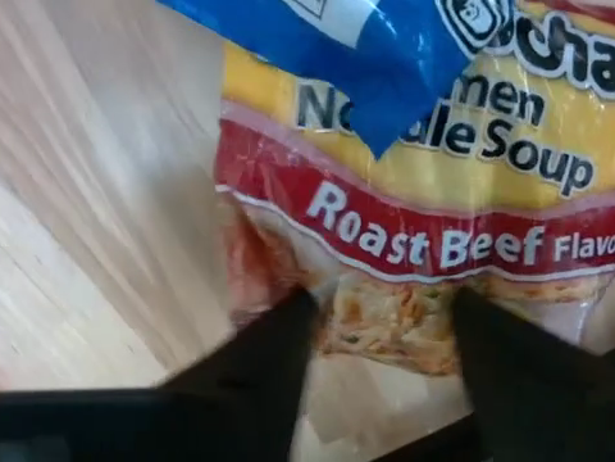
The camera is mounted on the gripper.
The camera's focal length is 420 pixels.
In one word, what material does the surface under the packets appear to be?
Wood
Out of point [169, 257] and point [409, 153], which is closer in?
point [409, 153]
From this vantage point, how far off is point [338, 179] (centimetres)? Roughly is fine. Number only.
9
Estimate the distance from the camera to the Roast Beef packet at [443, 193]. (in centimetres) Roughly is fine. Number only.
9
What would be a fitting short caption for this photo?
Roast beef noodle soup packet beneath a gripper
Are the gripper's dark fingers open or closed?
The gripper is open, with a gap between its fingers.
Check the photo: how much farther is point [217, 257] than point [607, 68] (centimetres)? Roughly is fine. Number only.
4
